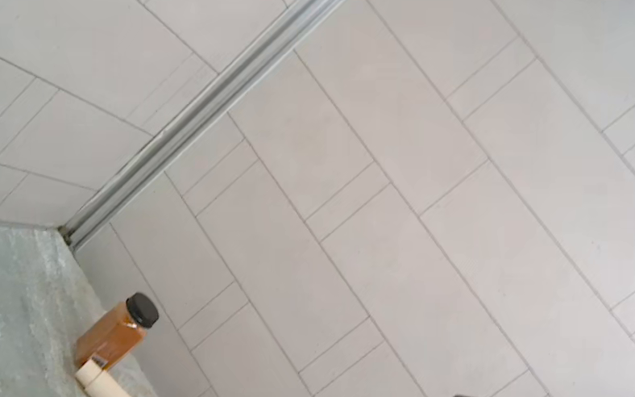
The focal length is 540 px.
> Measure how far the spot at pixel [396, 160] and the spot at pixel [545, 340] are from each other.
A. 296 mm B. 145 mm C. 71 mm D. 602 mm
A. 296 mm
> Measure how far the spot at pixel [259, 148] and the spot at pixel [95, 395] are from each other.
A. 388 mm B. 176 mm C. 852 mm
A. 388 mm
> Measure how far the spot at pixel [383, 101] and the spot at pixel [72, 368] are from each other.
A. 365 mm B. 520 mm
B. 520 mm
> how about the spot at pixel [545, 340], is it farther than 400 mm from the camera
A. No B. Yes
B. Yes
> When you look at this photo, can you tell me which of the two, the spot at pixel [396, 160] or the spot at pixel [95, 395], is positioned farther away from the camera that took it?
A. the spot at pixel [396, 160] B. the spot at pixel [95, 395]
A. the spot at pixel [396, 160]
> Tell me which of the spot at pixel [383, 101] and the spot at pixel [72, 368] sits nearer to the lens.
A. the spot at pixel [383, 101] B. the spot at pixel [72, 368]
B. the spot at pixel [72, 368]
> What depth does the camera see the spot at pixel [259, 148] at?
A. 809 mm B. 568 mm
A. 809 mm
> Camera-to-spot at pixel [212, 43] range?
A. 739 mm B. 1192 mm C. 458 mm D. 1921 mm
A. 739 mm
